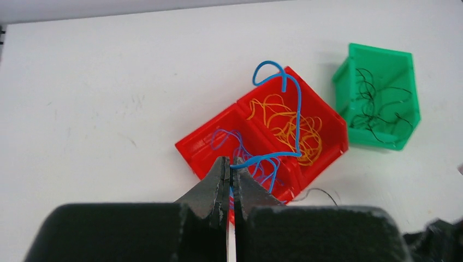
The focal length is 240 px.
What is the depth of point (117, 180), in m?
0.413
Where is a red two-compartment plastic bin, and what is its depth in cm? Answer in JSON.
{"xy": [201, 141], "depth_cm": 39.2}
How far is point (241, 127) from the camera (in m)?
0.385
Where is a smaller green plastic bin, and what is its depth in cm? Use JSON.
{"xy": [380, 144], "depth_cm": 42.2}
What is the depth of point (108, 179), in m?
0.414
